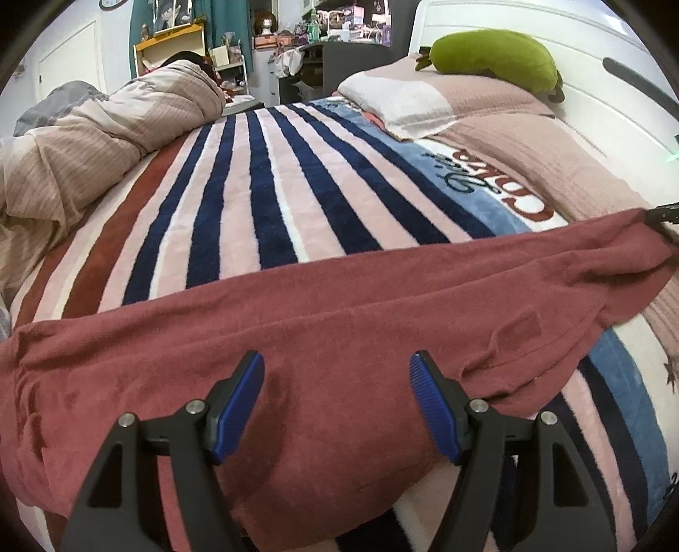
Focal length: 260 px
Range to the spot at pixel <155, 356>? 13.1 centimeters
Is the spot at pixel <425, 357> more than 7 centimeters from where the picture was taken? Yes
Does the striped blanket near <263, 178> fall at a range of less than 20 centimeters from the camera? No
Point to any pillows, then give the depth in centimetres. <416, 102>, 42.0 centimeters
